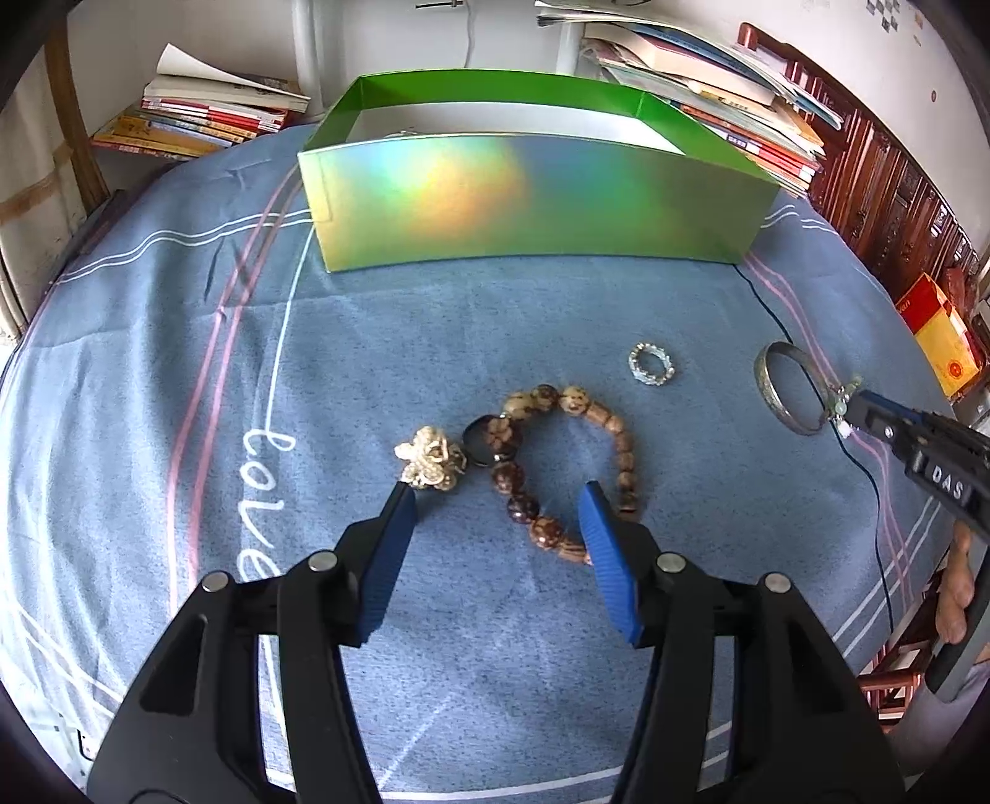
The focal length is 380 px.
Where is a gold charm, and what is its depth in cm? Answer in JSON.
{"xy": [434, 459], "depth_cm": 12.3}
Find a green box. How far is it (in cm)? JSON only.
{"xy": [465, 163], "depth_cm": 14.6}
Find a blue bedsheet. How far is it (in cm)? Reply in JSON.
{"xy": [177, 439], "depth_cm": 12.5}
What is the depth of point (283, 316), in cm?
16.9
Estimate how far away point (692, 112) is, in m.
0.28
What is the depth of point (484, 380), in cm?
15.6
